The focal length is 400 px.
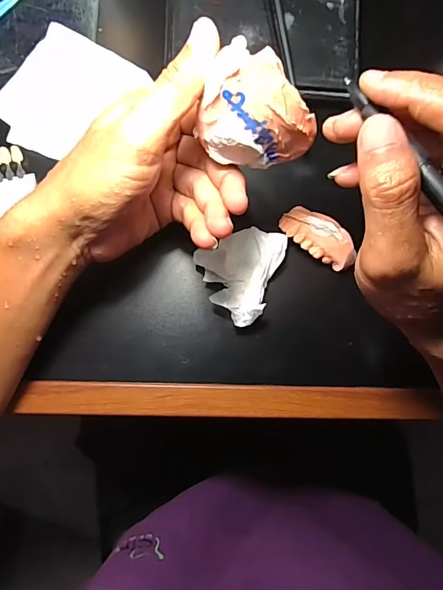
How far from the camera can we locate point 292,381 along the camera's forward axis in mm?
318

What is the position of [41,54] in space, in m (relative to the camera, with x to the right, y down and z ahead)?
(-0.139, -0.186, 0.307)

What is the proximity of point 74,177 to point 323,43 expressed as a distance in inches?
9.25

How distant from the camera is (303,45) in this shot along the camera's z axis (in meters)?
0.31

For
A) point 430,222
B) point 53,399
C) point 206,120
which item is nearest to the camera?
point 430,222

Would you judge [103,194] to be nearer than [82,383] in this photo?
Yes

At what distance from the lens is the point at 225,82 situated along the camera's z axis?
186mm

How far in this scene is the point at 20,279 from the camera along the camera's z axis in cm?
22.5

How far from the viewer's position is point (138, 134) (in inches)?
7.54

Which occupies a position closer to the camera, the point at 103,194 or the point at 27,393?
the point at 103,194

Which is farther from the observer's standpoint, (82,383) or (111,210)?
(82,383)

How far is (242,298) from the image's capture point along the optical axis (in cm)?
29.7

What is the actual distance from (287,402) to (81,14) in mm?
347

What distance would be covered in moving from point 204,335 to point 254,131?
16.2cm

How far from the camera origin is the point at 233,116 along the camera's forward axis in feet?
0.65

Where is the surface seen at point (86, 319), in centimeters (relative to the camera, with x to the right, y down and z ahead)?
(-10.5, 1.9, 30.9)

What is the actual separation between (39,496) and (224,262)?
1.03 m

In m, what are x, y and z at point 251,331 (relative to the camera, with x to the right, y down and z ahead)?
(0.024, 0.029, 0.315)

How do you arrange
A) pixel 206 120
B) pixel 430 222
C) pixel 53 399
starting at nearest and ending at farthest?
pixel 430 222 < pixel 206 120 < pixel 53 399

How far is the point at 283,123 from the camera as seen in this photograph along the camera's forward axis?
19.9cm

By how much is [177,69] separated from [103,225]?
85 mm

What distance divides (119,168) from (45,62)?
186mm

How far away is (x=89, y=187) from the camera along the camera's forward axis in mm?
200
